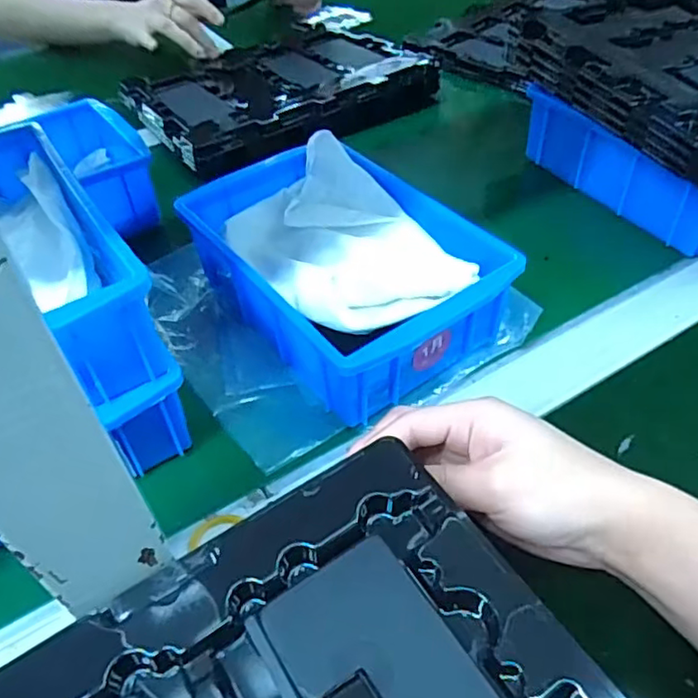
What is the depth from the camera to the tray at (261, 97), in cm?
64.9
